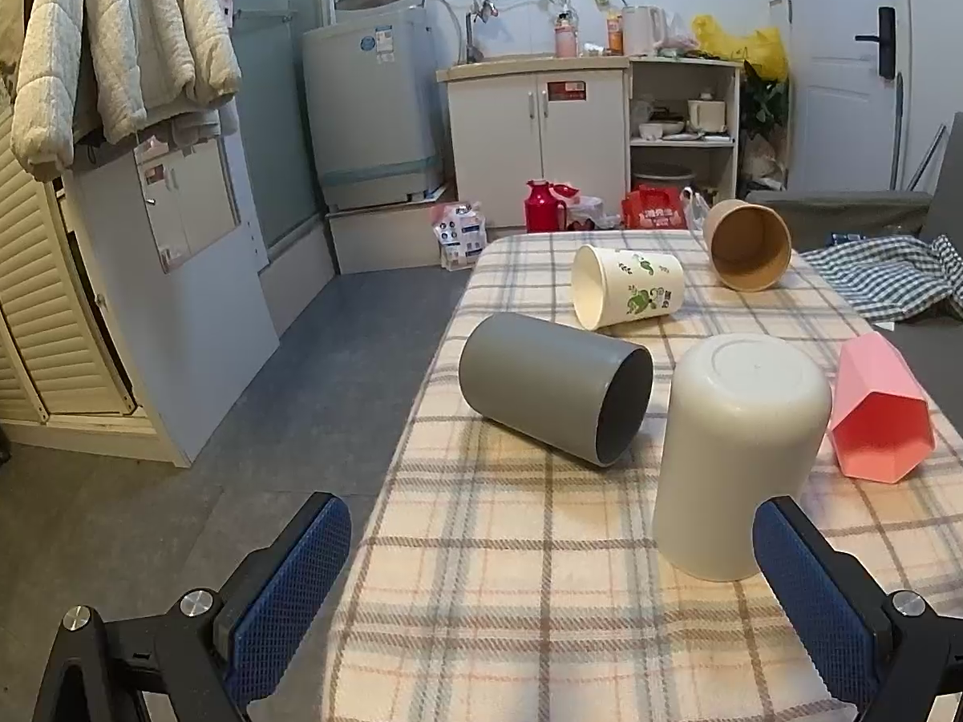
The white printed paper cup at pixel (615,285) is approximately 58 mm in width.
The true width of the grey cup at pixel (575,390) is 66 mm.
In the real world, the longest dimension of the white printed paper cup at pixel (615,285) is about 99 mm.
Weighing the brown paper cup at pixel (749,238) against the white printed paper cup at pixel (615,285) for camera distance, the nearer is the white printed paper cup.
